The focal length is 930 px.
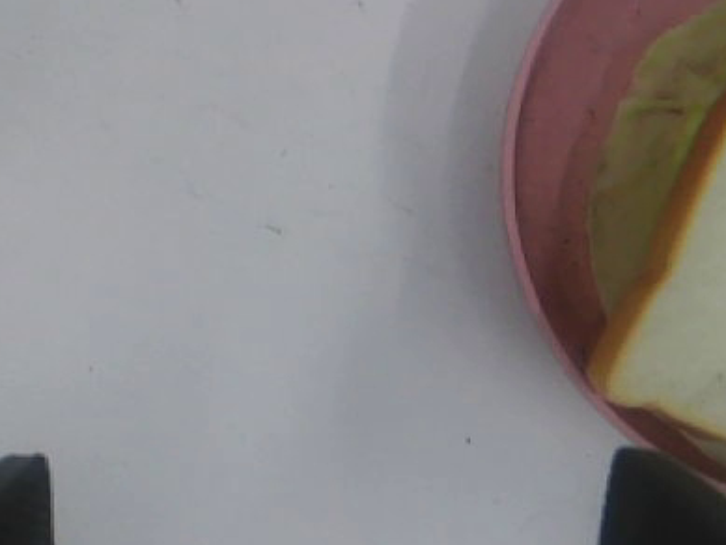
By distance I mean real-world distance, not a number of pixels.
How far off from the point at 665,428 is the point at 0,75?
9.64 inches

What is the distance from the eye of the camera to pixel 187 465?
0.312m

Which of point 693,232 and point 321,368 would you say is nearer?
point 693,232

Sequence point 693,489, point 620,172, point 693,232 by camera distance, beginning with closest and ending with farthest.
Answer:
1. point 693,489
2. point 693,232
3. point 620,172

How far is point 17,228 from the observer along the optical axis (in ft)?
1.003

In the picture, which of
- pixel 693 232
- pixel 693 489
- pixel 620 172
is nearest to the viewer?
pixel 693 489

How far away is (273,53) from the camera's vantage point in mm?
314

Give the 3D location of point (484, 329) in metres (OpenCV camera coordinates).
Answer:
(0.042, 0.020, 0.322)

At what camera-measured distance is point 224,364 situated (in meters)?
0.313

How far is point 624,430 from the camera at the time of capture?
297mm

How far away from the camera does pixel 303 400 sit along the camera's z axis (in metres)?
0.316

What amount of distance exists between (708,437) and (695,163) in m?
0.087

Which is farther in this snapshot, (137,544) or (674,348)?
(137,544)

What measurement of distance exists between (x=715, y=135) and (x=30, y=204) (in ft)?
0.705

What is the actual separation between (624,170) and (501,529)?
0.128 metres

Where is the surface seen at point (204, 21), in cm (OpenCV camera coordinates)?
(-5.3, -8.4, 31.2)

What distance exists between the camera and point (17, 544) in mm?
104

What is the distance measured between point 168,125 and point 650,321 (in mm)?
165

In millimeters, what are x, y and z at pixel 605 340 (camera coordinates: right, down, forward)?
(72, 20, 281)

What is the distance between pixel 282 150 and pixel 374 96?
0.036 m

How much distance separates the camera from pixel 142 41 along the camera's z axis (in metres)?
0.310

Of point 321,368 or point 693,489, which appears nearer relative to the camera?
point 693,489

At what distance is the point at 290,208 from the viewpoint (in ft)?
1.034
